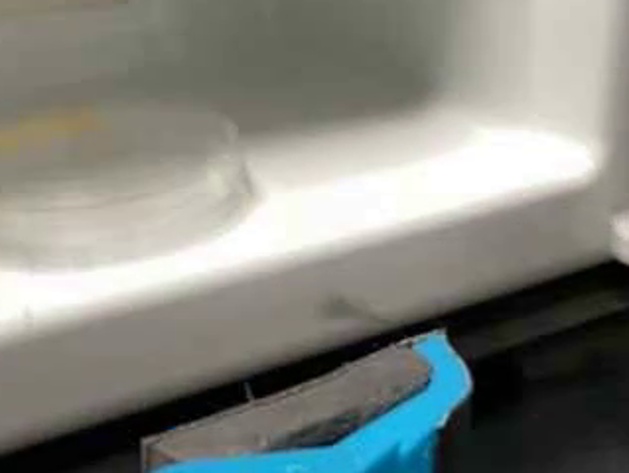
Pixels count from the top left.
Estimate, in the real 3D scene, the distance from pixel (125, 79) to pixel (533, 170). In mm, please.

Roughly 276 mm in a straight line.

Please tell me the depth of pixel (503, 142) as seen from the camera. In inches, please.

Somewhere near 14.5 in.

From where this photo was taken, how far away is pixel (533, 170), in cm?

33.6 cm from the camera.

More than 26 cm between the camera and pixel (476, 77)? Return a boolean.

true

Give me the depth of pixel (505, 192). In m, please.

Around 0.320 m.

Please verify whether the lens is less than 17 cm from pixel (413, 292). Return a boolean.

false

